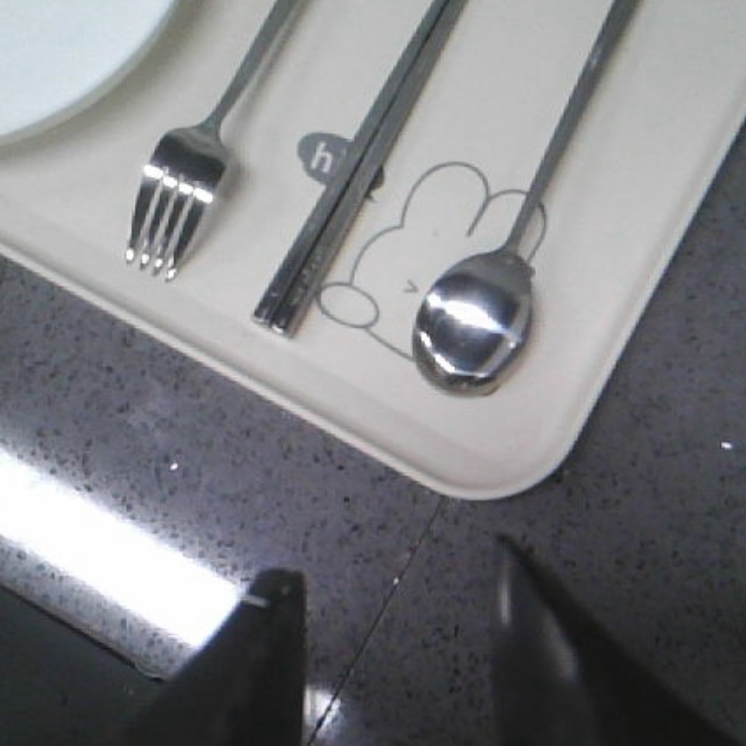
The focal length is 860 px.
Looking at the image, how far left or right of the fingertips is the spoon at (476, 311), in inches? Estimate: 0.9 inches to the right.
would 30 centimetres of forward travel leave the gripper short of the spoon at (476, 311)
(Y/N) N
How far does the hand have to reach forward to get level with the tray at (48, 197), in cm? It's 19.9 centimetres.
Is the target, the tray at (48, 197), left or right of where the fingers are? Left, I think.
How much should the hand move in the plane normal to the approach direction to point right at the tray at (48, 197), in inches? To line the gripper up with the tray at (48, 197) in its own frame, it should move 4.7 inches to the left and 1.2 inches up.
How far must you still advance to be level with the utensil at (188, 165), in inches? About 7.5 inches.
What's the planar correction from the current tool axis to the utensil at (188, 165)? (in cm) Go 6.9 centimetres to the left and 4.1 centimetres up.
